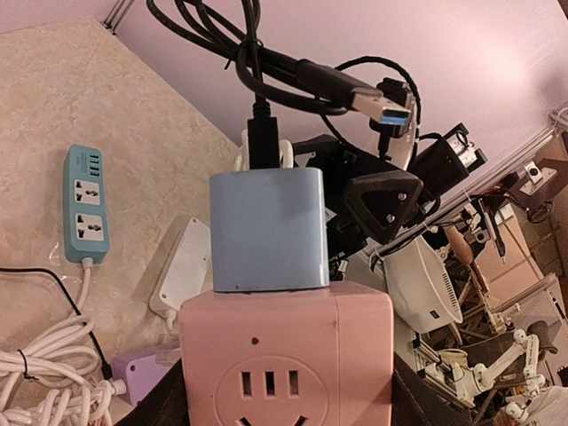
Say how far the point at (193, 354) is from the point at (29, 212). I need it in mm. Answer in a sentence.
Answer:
In the real scene, the point at (193, 354) and the point at (29, 212) are separated by 344 mm, point to point.
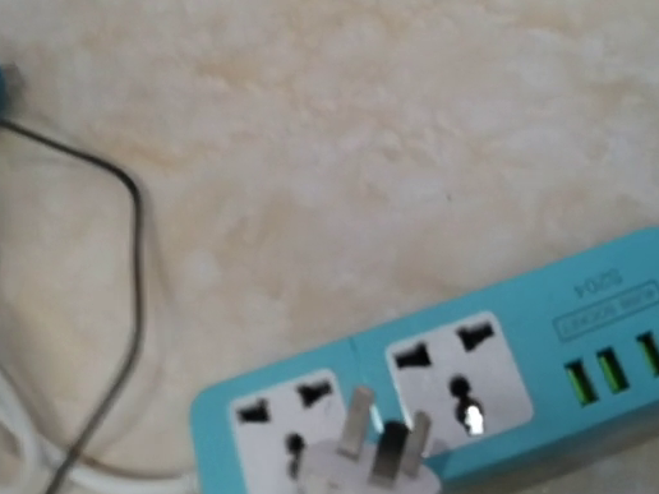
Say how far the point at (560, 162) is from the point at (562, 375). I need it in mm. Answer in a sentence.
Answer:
In the real scene, the point at (560, 162) and the point at (562, 375) are separated by 94 mm, point to point.
